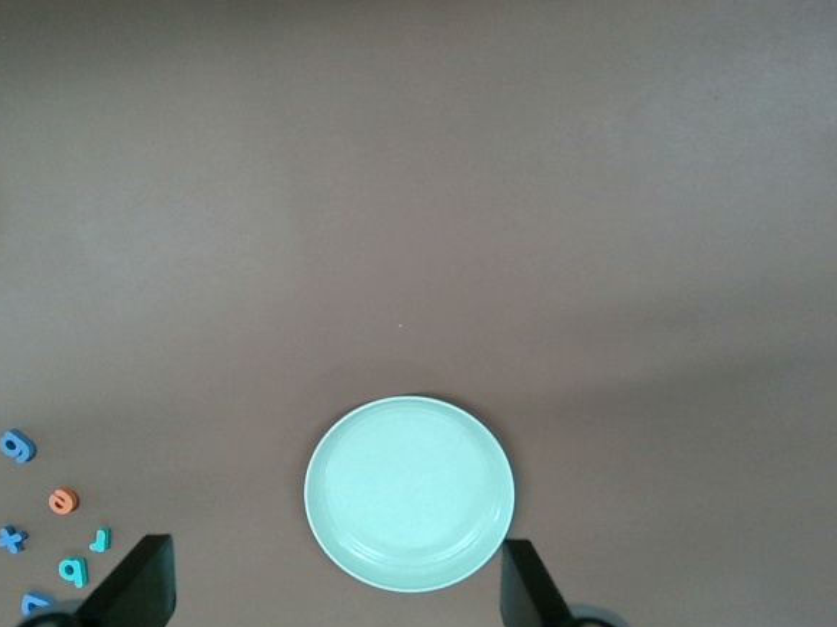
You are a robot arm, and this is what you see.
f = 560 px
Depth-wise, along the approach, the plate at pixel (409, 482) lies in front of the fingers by 37cm.
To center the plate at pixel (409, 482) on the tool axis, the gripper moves 4cm right and 11cm down.
